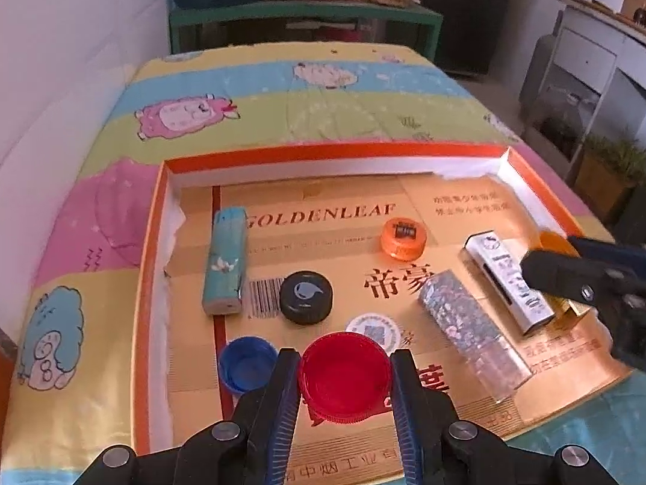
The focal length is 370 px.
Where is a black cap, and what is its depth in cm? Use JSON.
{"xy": [307, 297], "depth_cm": 19.9}
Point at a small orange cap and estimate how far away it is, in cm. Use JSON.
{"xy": [403, 238], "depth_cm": 23.7}
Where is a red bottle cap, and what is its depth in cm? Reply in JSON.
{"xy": [344, 384], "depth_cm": 11.7}
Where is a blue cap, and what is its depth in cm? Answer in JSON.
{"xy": [248, 364], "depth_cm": 17.2}
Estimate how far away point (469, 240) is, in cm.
24.9
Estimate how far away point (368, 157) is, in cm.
28.9
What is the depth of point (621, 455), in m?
0.160
